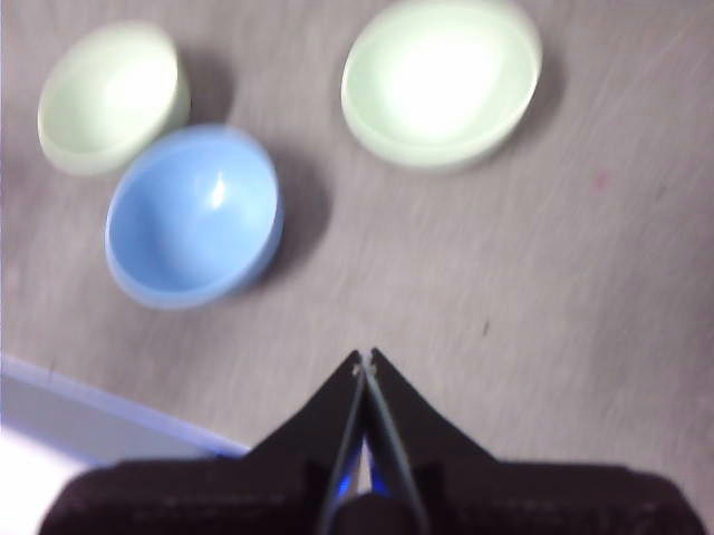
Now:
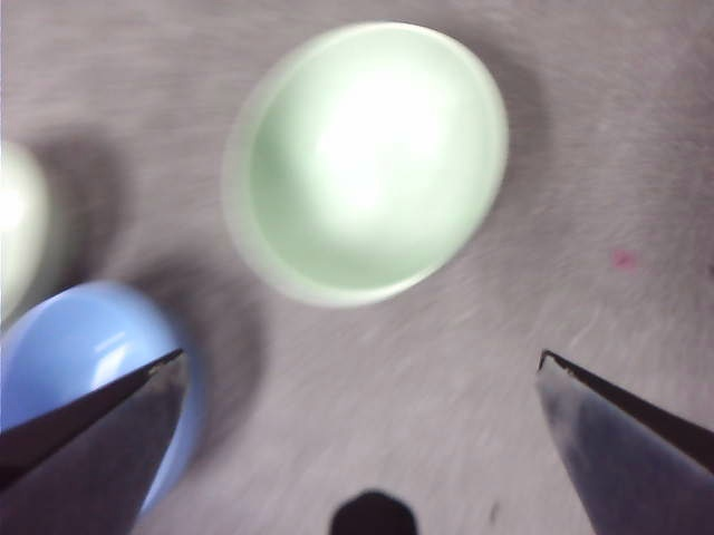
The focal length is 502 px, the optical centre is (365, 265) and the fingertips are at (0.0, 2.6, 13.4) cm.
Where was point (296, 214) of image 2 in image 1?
[373, 109]
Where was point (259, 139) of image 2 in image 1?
[357, 62]
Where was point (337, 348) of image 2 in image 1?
[389, 212]
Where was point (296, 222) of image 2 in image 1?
[373, 112]
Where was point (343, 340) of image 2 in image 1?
[394, 207]
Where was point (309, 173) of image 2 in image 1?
[385, 92]
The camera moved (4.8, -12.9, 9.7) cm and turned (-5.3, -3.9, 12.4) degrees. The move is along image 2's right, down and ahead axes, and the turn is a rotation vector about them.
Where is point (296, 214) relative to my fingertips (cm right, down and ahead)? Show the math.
Same point in image 1: (373, 109)
Lens distortion: small
Without the rotation = (373, 109) rotated by (5.3, 3.9, -12.4) degrees = (368, 55)
Disparity in y = 55 - 214 = -159 px
Pixels from centre = 55 - 265 = -210 px
Depth = (focal length × move down - pixels from centre × move ahead) / disparity = (502 × (-12.9) - (-210) × 9.7) / (-159) = (-6475.8 - (-2037)) / (-159) = -4438.8 / (-159) = 27.9 cm
Right of the camera = (x - centre x) × depth / focal length = (296 - 365) × 27.9 / 502 = -3.8 cm
Down from the camera = (y - centre y) × depth / focal length = (214 - 265) × 27.9 / 502 = -2.8 cm
Offset = (right, down, depth) - fingertips = (-3.8, -2.8, 27.9) - (0.0, 2.6, 13.4) = (-3.8, -5.4, 14.5) cm
Is that point where the fingertips would close? no
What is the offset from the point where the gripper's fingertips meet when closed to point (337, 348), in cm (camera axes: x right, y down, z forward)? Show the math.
Same point in image 1: (389, 212)
Lens distortion: small
Without the rotation = (389, 212) rotated by (5.3, 3.9, -12.4) degrees = (406, 157)
Disparity in y = 157 - 348 = -191 px
Pixels from centre = 157 - 265 = -108 px
Depth = (focal length × move down - pixels from centre × move ahead) / disparity = (502 × (-12.9) - (-108) × 9.7) / (-191) = (-6475.8 - (-1047.6)) / (-191) = -5428.2 / (-191) = 28.4 cm
Right of the camera = (x - centre x) × depth / focal length = (337 - 365) × 28.4 / 502 = -1.6 cm
Down from the camera = (y - centre y) × depth / focal length = (348 - 265) × 28.4 / 502 = 4.7 cm
Offset = (right, down, depth) - fingertips = (-1.6, 4.7, 28.4) - (0.0, 2.6, 13.4) = (-1.6, 2.1, 15.0) cm
Is that point where the fingertips would close? no
